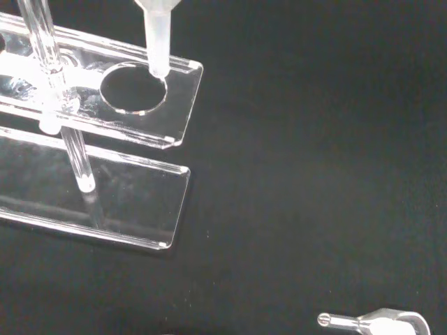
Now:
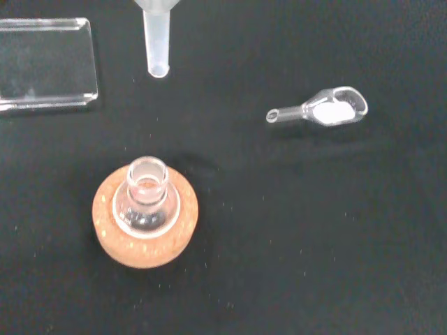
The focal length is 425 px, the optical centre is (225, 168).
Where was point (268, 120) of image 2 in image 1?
[319, 322]
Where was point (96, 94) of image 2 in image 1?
[169, 245]
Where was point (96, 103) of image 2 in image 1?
[167, 251]
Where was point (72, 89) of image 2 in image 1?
[153, 233]
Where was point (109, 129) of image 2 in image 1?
[167, 282]
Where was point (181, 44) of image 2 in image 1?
[262, 211]
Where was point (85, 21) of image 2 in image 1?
[187, 169]
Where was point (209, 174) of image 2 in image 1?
out of view
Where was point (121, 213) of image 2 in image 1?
out of view
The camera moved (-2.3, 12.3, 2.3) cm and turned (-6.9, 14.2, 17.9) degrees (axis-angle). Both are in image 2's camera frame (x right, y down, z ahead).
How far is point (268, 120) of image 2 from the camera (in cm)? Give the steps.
In image 1: (319, 322)
Lens distortion: small
With the camera's turn undone = (319, 322) rotated by (6.9, -14.2, -17.9) degrees = (245, 245)
Shift in y = 245 − 120 = 125 px
Pixels from centre = 245 − 168 = 77 px
Depth = (focal length × move down − pixels from centre × move ahead) ÷ shift = (425 × 12.3 − 77 × 2.3) ÷ 125 = (5227.5 − 177.1) ÷ 125 = 5050.4 ÷ 125 = 40.4 cm
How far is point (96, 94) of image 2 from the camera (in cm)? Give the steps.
In image 1: (169, 245)
Lens distortion: small
With the camera's turn undone = (169, 245) rotated by (6.9, -14.2, -17.9) degrees = (80, 227)
Shift in y = 227 − 94 = 133 px
Pixels from centre = 227 − 168 = 59 px
Depth = (focal length × move down − pixels from centre × move ahead) ÷ shift = (425 × 12.3 − 59 × 2.3) ÷ 133 = (5227.5 − 135.7) ÷ 133 = 5091.8 ÷ 133 = 38.3 cm
